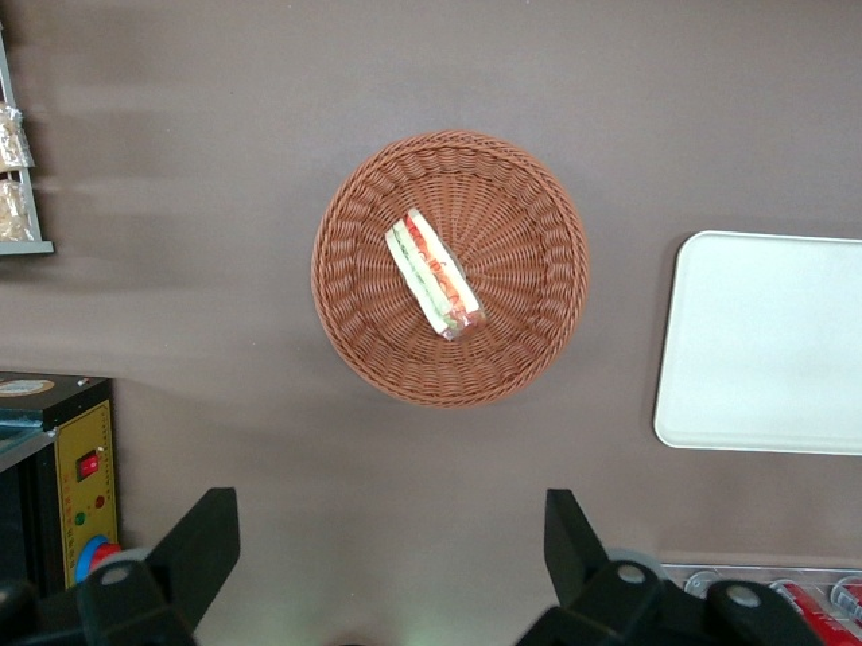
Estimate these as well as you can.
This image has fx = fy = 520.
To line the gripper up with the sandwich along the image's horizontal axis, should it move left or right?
right
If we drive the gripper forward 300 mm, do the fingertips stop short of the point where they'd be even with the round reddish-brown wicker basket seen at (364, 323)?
yes
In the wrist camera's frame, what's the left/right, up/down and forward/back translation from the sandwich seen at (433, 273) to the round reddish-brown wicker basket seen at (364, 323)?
left by 79 mm; down by 48 mm; forward by 86 mm
